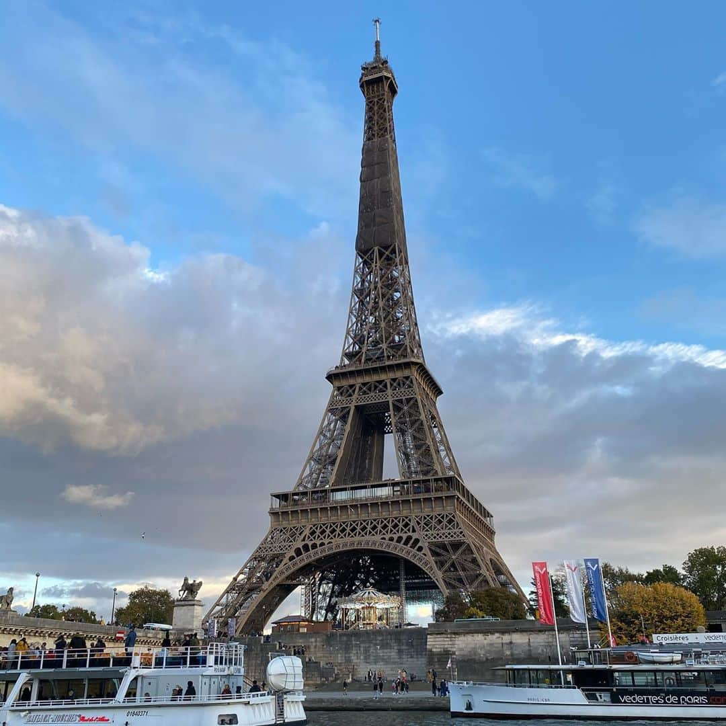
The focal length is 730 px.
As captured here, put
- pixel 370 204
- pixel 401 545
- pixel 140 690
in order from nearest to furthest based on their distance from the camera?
pixel 140 690 < pixel 401 545 < pixel 370 204

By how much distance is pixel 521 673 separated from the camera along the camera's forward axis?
3409 cm

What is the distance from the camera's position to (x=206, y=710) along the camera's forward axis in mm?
22578

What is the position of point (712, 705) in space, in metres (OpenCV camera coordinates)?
(14.65, 14.34, 30.41)

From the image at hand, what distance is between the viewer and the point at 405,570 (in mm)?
68625

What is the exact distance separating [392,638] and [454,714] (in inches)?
601

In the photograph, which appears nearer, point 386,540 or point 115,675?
point 115,675

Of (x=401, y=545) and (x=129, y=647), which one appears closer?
(x=129, y=647)

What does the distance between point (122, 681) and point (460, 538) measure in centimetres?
3248

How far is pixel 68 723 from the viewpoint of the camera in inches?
914

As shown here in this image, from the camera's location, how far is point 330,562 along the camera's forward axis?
198 feet

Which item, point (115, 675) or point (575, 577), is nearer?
point (115, 675)

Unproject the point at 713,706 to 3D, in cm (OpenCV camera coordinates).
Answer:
(1466, 1435, 3036)

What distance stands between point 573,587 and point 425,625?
80.9 ft

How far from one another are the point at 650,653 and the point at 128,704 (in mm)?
21903

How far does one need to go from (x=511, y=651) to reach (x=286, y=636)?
16.5m

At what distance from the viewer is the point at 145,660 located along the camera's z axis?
81.0 feet

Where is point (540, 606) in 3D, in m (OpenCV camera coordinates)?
(9.74, 13.37, 39.94)

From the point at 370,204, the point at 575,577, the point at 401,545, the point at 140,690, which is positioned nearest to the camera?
the point at 140,690

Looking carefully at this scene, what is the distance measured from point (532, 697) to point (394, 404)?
34849mm

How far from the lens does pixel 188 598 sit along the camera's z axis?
53750 millimetres

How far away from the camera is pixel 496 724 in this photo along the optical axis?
3014cm

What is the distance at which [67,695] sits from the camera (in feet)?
80.3
